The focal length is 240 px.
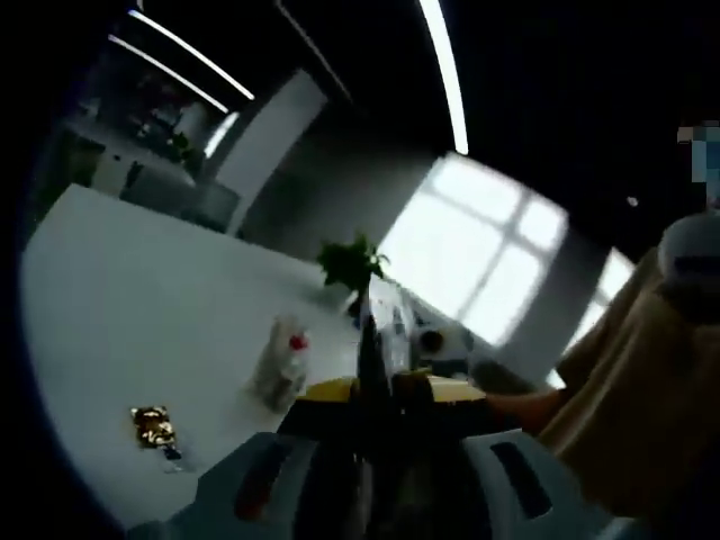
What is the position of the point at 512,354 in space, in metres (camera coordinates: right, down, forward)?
(1.305, 0.786, 2.075)

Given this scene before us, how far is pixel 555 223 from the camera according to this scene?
2.09 m

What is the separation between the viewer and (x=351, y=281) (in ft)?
3.63

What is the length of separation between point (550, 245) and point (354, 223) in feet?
7.36

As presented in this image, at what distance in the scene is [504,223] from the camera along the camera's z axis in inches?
89.62

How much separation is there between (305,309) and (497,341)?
6.499 feet

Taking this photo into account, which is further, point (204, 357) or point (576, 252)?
point (576, 252)

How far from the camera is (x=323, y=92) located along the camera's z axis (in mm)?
2263

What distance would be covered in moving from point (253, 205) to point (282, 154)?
1.13 meters

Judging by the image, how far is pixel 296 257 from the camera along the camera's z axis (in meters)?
2.97

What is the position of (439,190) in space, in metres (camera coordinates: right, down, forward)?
(0.635, -0.977, 2.537)

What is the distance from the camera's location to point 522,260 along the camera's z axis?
85.41 inches

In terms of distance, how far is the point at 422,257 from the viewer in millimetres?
2501

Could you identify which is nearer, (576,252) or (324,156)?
(576,252)

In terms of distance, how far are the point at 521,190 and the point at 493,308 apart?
1370mm

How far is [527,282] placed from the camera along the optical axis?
83.60 inches

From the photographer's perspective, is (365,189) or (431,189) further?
(365,189)
